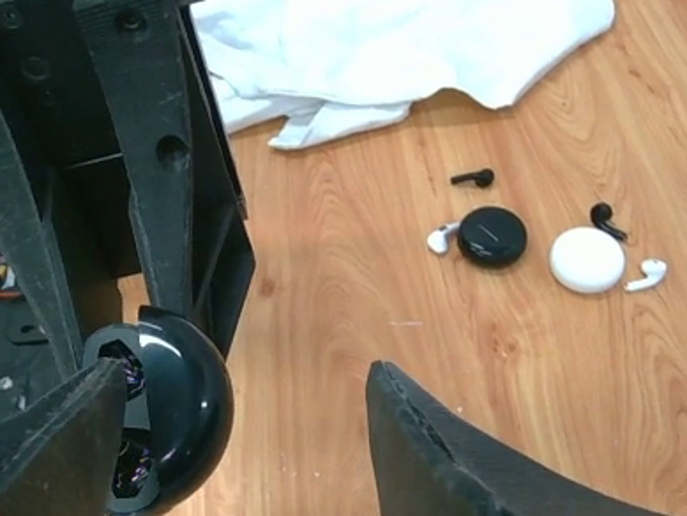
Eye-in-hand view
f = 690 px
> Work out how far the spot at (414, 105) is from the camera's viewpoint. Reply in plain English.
The spot at (414, 105) sits about 0.599 meters away.
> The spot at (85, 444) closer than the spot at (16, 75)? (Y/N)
Y
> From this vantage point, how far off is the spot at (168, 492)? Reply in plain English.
The camera is 0.147 meters from the spot at (168, 492).
